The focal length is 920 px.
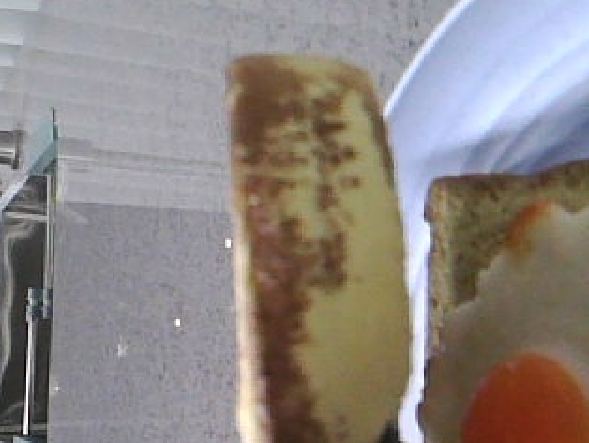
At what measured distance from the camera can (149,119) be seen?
1.995 ft

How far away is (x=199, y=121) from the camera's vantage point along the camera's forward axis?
0.507 meters

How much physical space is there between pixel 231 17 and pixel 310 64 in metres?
0.371

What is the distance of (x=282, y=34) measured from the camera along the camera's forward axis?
40.9 centimetres

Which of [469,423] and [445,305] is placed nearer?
[469,423]

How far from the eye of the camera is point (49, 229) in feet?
3.035

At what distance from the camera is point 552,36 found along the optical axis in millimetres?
210

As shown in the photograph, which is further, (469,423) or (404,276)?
(469,423)

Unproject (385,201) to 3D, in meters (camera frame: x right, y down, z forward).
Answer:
(0.010, -0.002, 0.103)

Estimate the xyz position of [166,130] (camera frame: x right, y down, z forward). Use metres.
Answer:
(-0.078, -0.055, 0.568)

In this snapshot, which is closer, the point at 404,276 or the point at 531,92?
the point at 404,276

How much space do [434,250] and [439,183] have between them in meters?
0.018

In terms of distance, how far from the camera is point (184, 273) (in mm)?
511

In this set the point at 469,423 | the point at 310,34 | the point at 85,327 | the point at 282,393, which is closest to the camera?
the point at 282,393

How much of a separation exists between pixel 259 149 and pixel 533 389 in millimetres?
100

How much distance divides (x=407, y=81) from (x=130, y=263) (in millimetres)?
415

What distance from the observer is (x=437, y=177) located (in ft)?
0.816

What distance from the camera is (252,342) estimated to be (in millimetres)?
94

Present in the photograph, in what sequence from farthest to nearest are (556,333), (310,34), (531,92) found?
(310,34)
(531,92)
(556,333)

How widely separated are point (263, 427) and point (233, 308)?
1.139 feet

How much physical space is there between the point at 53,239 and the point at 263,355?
0.838 meters

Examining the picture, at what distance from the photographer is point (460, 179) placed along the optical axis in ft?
0.765

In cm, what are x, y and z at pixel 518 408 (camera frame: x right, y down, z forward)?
(4.4, 3.7, 18.1)
